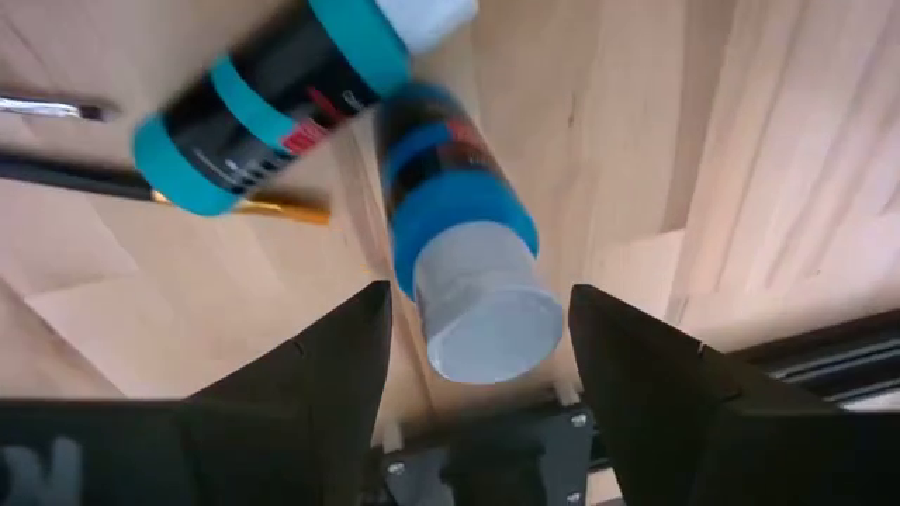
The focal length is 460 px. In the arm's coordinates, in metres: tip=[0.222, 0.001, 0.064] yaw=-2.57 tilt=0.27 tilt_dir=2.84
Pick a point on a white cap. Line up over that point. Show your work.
White cap: at (492, 315)
Where the gripper would land: (437, 191)
Error right in the picture ≈ -0.006 m, ignoring height (the point only appears right of the landing spot because of the viewpoint)
Error up in the picture ≈ 0.023 m, ignoring height (the point only appears below the landing spot because of the viewpoint)
Picture right, in the arm's axes = (cos(yaw), sin(yaw)) = (cos(-2.57), sin(-2.57)) = (-0.841, -0.541)
Picture up, in the arm's axes = (-sin(yaw), cos(yaw)) = (0.541, -0.841)
Move = error right · picture right + error up · picture up = -0.006 · (-0.841, -0.541) + 0.023 · (0.541, -0.841) = (0.017, -0.016) m
Target = tip + move = (0.222, 0.001) + (0.017, -0.016) = (0.239, -0.015) m
Length of the move = √(0.017² + (-0.016)²) = 0.023 m
Lined up before the move (within 0.02 m)? 0.023 ≥ 0.02, so no
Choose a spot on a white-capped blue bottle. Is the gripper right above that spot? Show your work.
White-capped blue bottle: at (324, 62)
Where the gripper would land: (437, 191)
Error right in the picture ≈ -0.033 m
Error up in the picture ≈ 0.054 m
Picture right, in the arm's axes = (cos(yaw), sin(yaw)) = (cos(-2.57), sin(-2.57)) = (-0.841, -0.541)
Picture up, in the arm's axes = (-sin(yaw), cos(yaw)) = (0.541, -0.841)
Move = error right · picture right + error up · picture up = -0.033 · (-0.841, -0.541) + 0.054 · (0.541, -0.841) = (0.057, -0.028) m
Target = tip + move = (0.222, 0.001) + (0.057, -0.028) = (0.279, -0.027) m
Length of the move = √(0.057² + (-0.028)²) = 0.064 m
Lined up (within 0.02 m)? 0.064 ≥ 0.02, so no
